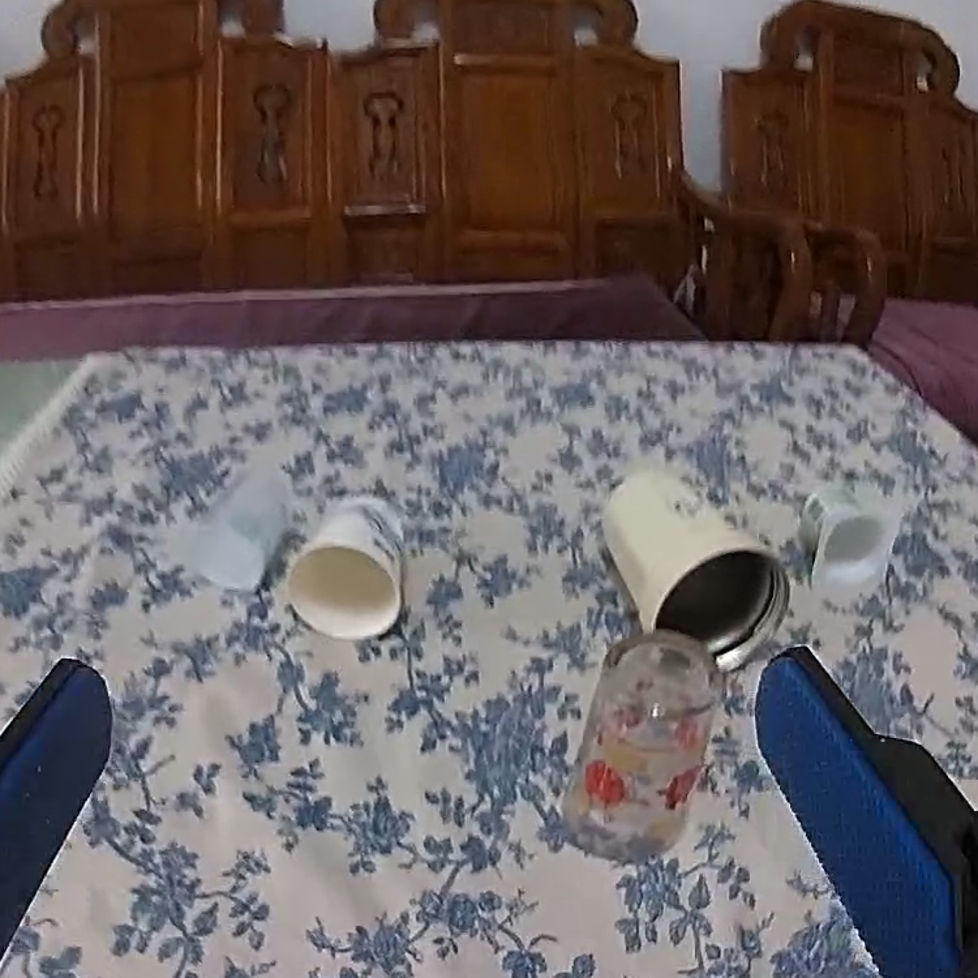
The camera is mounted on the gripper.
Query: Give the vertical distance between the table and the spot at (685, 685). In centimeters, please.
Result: 10.1 centimeters
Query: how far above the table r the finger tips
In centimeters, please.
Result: 25.3 centimeters
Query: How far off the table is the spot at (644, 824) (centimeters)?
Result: 3.1 centimeters
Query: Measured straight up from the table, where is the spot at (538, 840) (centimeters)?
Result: 0.0 centimeters
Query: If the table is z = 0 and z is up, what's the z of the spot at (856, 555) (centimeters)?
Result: 2.3 centimeters
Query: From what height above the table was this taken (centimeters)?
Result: 34.4 centimeters
